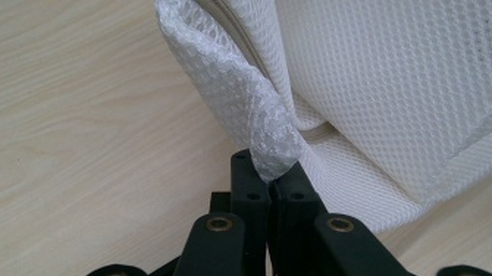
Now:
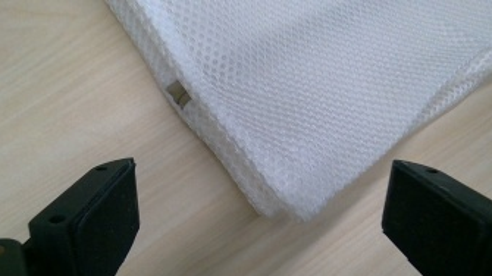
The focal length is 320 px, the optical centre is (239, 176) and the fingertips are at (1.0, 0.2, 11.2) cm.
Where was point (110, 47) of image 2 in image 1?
[154, 147]
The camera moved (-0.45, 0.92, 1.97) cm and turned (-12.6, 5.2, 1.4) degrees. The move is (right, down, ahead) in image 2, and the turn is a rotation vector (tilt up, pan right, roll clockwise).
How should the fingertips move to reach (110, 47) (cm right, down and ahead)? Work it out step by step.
Same point in image 1: (154, 147)
Lens distortion: small
With the camera's turn undone = (154, 147) rotated by (12.6, -5.2, -1.4) degrees = (116, 74)
Disparity in y = 74 - 47 = 27 px
Pixels from centre = 74 - 176 = -102 px
Depth = (focal length * move down - pixels from centre * move ahead) / disparity = (320 * 0.92 - (-102) * 1.97) / 27 = (294.4 - (-200.94)) / 27 = 495.34 / 27 = 18.3 cm
Right of the camera = (x - centre x) * depth / focal length = (110 - 239) * 18.3 / 320 = -7.4 cm
Down from the camera = (y - centre y) * depth / focal length = (47 - 176) * 18.3 / 320 = -7.4 cm
Offset = (right, down, depth) - fingertips = (-7.4, -7.4, 18.3) - (1.0, 0.2, 11.2) = (-8.4, -7.6, 7.1) cm
Between the fingers? no
